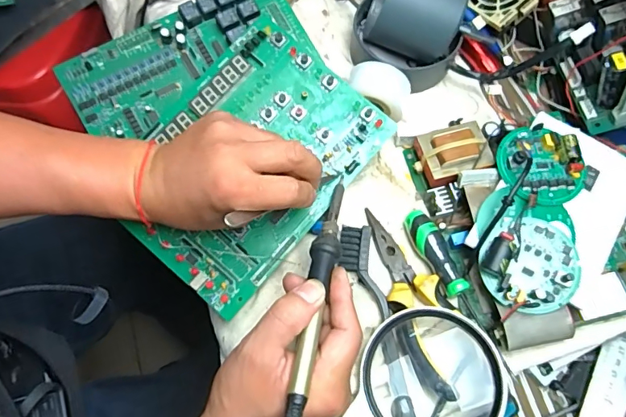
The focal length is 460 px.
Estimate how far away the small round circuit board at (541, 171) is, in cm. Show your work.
Endpoints: (496, 165), (585, 165)
Real size ≈ 7.3 cm
Size in the image = 585 − 496 = 89 px
Distance = focal length × real size / size in the image = 460 × 7.3 / 89 = 37.7 cm
